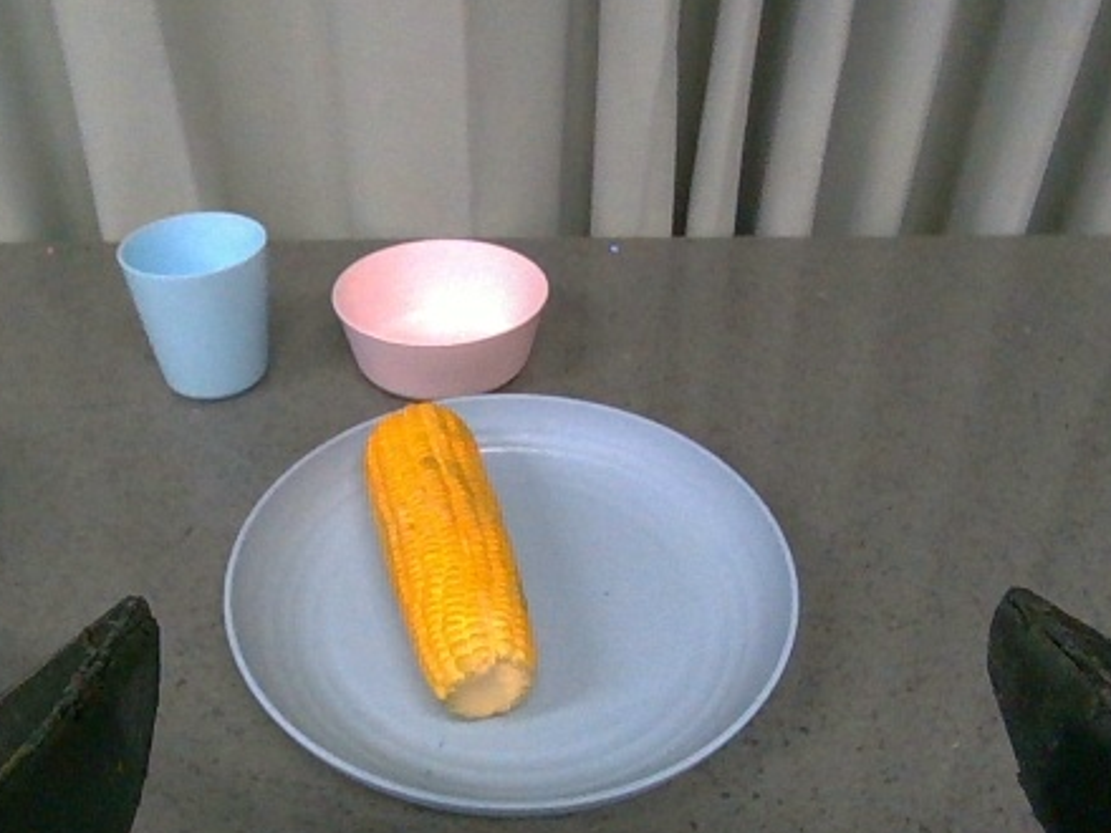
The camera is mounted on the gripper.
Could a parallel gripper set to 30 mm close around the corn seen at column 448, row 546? no
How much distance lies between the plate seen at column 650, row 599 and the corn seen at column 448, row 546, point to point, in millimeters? 92
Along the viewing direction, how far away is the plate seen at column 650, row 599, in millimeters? 409
